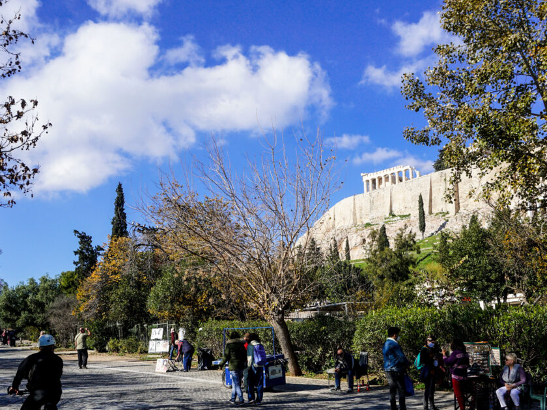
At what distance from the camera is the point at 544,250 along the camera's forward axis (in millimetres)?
21742

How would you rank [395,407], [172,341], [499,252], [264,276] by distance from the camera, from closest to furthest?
[395,407] < [264,276] < [172,341] < [499,252]

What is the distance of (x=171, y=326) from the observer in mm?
26123

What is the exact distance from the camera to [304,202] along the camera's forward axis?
15.9 metres

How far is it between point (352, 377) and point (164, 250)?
10.5m

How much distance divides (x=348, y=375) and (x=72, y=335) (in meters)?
31.4

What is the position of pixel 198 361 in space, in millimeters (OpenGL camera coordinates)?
(-2698, -5665, -19802)

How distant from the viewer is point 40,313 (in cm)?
4855

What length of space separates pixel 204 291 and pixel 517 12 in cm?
1717

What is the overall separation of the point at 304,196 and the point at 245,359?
6200 millimetres

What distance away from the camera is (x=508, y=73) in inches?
548

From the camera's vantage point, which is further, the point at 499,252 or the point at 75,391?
the point at 499,252

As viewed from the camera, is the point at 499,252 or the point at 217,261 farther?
the point at 499,252

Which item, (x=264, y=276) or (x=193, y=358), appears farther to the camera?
(x=193, y=358)

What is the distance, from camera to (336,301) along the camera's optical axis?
23135 mm

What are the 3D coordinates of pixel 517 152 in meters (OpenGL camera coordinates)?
(5.74, 1.23, -12.92)

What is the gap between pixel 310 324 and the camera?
16.9 m

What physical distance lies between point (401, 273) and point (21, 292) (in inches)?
1489

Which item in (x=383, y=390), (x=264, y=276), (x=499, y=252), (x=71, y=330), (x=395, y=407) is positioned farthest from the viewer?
(x=71, y=330)

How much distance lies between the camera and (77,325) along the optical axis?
3807cm

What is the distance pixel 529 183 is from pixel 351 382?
6.30 metres

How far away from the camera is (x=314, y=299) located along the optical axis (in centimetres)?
2212

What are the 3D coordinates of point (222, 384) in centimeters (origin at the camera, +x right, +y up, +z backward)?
(-137, -482, -1465)
